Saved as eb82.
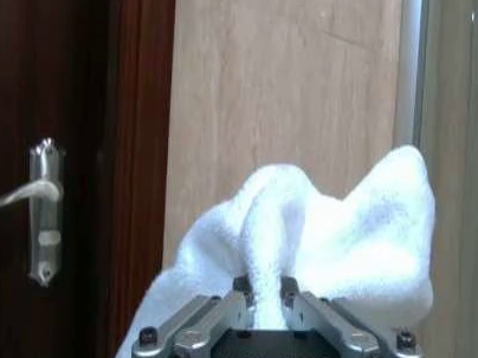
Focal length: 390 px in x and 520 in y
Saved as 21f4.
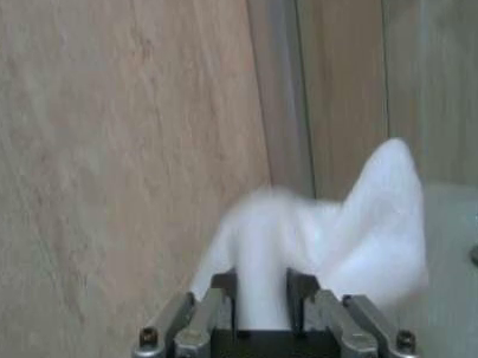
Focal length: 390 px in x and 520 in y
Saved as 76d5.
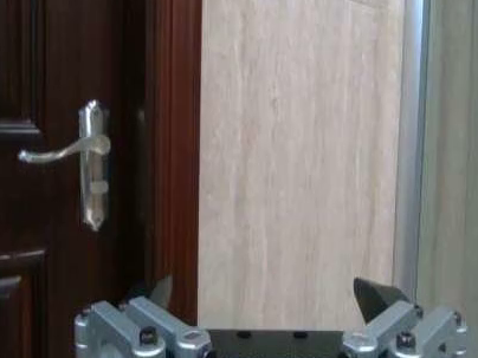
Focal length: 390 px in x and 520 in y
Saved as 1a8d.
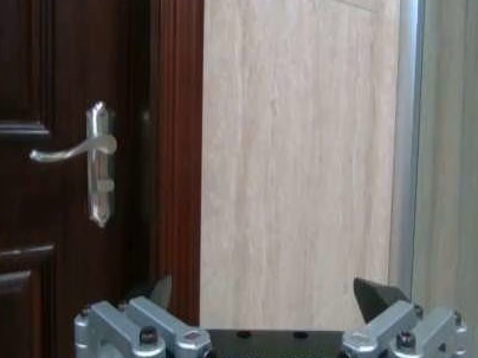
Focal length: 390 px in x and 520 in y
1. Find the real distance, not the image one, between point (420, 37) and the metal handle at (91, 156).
Approx. 69.1 cm.
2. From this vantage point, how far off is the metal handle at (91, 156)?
Approx. 59.1 cm.
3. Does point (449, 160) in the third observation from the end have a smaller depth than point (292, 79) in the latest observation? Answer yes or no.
No.
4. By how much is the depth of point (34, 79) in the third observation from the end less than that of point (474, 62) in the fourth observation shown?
78.7 cm.
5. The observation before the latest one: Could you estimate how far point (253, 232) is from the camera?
Approx. 63.7 cm.
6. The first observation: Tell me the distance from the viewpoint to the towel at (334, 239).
Approx. 21.6 cm.
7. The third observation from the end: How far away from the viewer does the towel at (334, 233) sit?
Approx. 22.3 cm.
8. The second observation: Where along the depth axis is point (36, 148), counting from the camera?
Approx. 22.8 cm.
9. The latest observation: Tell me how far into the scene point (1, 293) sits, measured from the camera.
Approx. 55.3 cm.
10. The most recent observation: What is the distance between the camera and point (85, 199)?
Approx. 59.5 cm.
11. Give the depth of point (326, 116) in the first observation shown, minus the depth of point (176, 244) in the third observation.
9.3 cm.
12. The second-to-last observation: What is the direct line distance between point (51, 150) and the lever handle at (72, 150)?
Approx. 2.8 cm.
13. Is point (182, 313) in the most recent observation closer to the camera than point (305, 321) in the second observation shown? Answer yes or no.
No.
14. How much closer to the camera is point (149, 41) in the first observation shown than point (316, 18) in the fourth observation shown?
22.2 cm.
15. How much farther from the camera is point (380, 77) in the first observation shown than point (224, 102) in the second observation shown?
35.2 cm.
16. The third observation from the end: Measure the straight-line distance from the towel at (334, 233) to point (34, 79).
Approx. 18.8 cm.
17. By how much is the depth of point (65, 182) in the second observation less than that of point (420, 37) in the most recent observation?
56.5 cm.
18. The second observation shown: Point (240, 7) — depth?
Approx. 37.6 cm.
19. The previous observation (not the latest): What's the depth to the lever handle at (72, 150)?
Approx. 55.5 cm.
